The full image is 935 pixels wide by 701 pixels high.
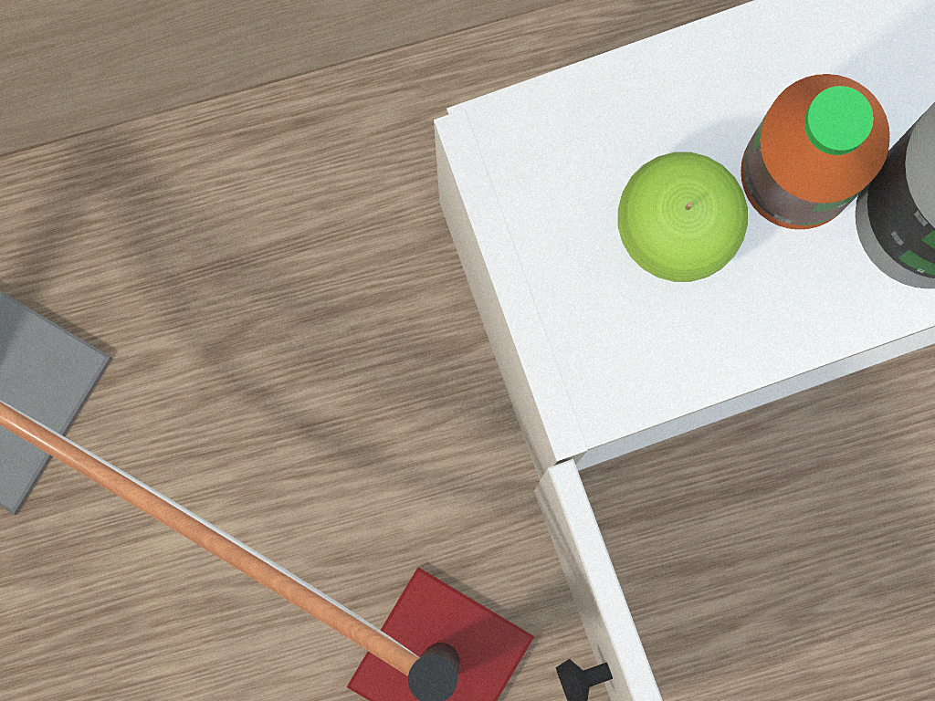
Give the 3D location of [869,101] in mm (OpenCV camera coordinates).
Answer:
(191, -118, 1189)

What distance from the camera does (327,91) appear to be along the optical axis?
1.579 metres

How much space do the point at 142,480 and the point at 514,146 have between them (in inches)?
15.26

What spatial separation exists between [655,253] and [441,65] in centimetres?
37.7

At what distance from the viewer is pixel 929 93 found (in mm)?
1303

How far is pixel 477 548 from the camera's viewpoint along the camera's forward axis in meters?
1.550

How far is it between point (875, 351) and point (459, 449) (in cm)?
26.3

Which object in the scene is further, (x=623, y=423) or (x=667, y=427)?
(x=667, y=427)

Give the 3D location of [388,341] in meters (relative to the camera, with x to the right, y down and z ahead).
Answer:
(-0.049, -0.005, 1.563)

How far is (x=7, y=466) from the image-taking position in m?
1.540

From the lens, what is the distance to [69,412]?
5.065 feet

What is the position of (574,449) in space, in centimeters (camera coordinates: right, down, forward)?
(5.5, 5.1, 128.4)

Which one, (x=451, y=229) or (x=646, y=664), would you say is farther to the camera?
(x=451, y=229)

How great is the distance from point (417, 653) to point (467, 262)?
0.243 m

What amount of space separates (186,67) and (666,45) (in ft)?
3.235

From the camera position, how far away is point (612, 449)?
154.0 cm

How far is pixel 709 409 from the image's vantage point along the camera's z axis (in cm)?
154.2

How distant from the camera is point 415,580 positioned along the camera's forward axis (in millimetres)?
1533

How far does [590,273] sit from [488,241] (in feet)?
0.180

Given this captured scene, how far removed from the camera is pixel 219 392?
1560 mm
